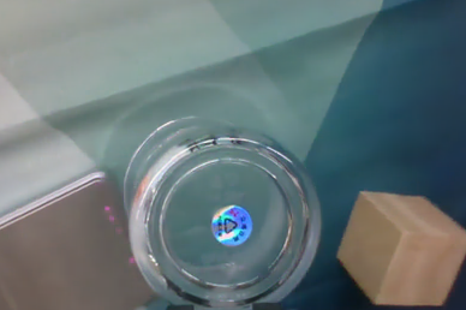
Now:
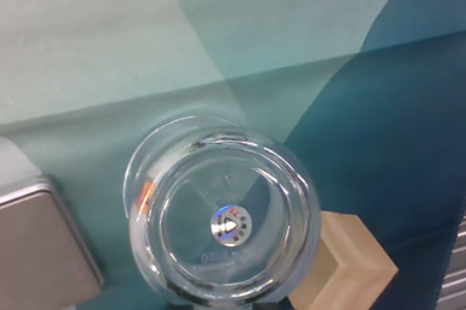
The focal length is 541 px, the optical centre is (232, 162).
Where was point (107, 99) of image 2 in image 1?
[145, 83]
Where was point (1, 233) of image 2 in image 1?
[64, 224]
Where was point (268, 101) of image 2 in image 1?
[300, 72]
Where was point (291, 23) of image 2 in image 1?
out of view
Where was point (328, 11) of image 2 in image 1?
out of view
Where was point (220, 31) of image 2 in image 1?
[239, 5]
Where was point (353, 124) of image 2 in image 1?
[394, 90]
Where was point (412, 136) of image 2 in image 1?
[461, 98]
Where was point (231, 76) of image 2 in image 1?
[258, 49]
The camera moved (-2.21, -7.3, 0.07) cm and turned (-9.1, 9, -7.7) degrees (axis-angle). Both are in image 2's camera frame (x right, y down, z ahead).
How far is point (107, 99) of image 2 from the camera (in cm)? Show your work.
In image 1: (145, 83)
Lens distortion: small
Without the rotation = (145, 83) rotated by (9.1, -9, 7.7) degrees = (68, -30)
Disparity in y = -30 − 99 = -129 px
Pixels from centre = -30 − 162 = -192 px
Depth = (focal length × move down − pixels from centre × move ahead) / disparity = (541 × (-7.3) − (-192) × 0.07) / (-129) = (-3949.3 − (-13.44)) / (-129) = -3935.86 / (-129) = 30.5 cm
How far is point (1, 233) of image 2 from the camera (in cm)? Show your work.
In image 1: (64, 224)
Lens distortion: small
Without the rotation = (64, 224) rotated by (9.1, -9, 7.7) degrees = (-36, 109)
Disparity in y = 109 − 233 = -124 px
Pixels from centre = 109 − 162 = -53 px
Depth = (focal length × move down − pixels from centre × move ahead) / disparity = (541 × (-7.3) − (-53) × 0.07) / (-124) = (-3949.3 − (-3.71)) / (-124) = -3945.59 / (-124) = 31.8 cm
